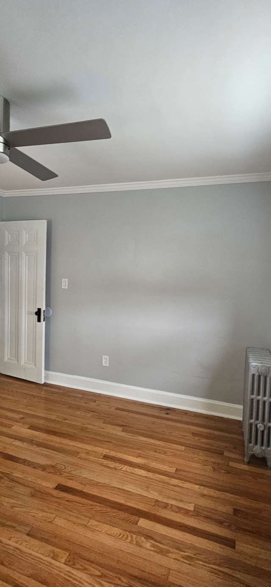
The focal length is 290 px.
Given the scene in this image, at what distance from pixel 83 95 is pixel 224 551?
247 cm

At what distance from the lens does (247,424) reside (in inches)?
85.4

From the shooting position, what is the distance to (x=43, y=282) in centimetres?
337

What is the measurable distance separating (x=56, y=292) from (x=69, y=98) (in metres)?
2.27

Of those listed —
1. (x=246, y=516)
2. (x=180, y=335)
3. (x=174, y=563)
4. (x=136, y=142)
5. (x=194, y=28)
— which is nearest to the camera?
(x=194, y=28)

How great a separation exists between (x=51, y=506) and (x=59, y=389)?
5.62ft

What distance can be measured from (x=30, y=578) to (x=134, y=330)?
207 centimetres

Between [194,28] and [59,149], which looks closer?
[194,28]

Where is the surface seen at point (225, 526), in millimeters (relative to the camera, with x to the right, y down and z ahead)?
(507, 1315, 1628)

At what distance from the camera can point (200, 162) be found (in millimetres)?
2389

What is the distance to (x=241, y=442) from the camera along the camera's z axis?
8.02 feet

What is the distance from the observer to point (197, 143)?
6.63ft

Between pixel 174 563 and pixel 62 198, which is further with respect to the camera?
pixel 62 198

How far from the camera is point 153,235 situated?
3.00 m

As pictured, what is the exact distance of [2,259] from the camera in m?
3.65

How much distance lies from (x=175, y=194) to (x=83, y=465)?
8.22ft

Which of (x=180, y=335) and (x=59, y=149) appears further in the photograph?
(x=180, y=335)

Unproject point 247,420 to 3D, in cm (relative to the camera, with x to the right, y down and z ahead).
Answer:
(86, 98, 222)

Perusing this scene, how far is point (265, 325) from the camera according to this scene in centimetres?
267

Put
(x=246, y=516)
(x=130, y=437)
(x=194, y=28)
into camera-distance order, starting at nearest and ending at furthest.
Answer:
(x=194, y=28) < (x=246, y=516) < (x=130, y=437)

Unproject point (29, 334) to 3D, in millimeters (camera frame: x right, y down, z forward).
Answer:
(-1284, 494, 3496)

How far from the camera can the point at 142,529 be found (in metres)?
1.58

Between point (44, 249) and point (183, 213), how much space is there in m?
1.62
